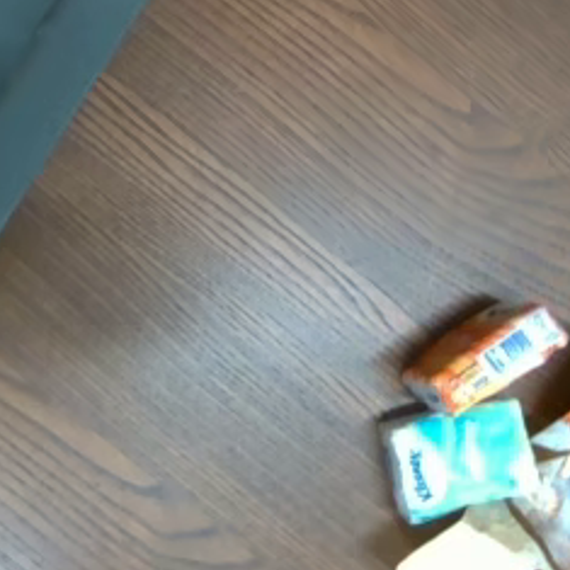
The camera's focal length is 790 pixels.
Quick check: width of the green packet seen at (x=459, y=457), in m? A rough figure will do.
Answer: 0.05m
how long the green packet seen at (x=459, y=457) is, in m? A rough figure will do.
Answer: 0.07m
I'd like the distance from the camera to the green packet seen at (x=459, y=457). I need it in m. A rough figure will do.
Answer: 0.42m
